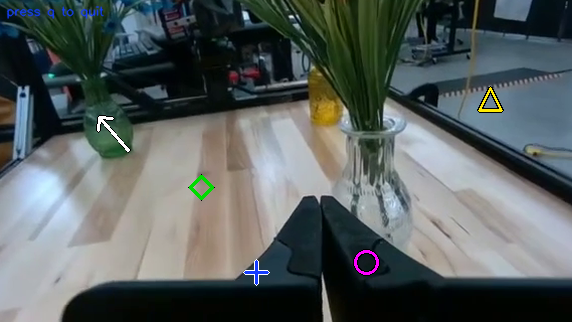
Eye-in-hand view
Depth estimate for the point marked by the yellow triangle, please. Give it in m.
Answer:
2.983m
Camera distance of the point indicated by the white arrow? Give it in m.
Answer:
0.528m
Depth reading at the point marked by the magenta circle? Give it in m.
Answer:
0.064m
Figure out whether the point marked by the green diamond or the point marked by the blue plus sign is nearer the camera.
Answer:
the point marked by the blue plus sign
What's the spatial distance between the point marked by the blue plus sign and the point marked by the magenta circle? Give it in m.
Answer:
0.022m
